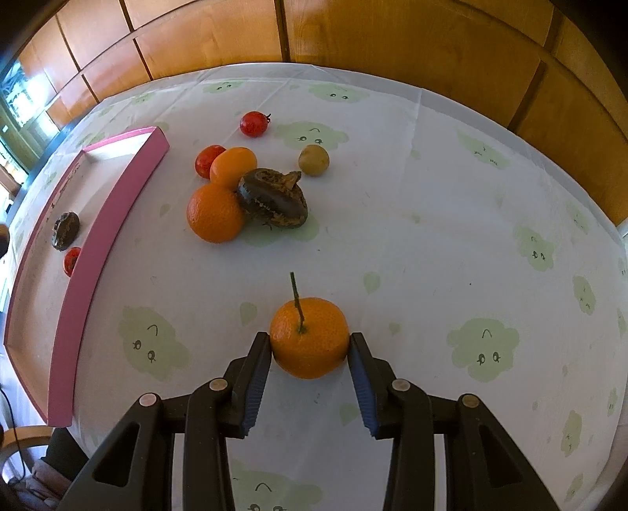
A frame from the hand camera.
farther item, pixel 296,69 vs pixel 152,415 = pixel 296,69
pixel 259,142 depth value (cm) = 19.5
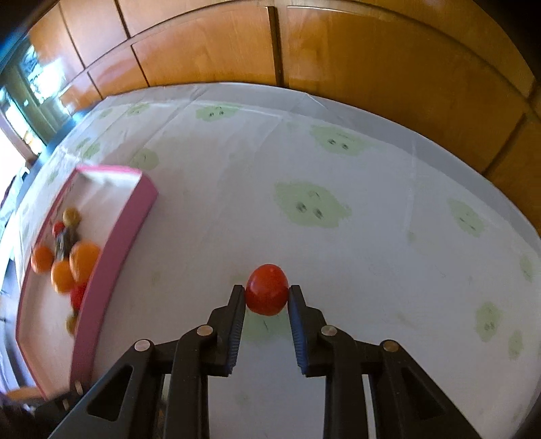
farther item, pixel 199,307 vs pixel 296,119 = pixel 296,119
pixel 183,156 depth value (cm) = 21.3
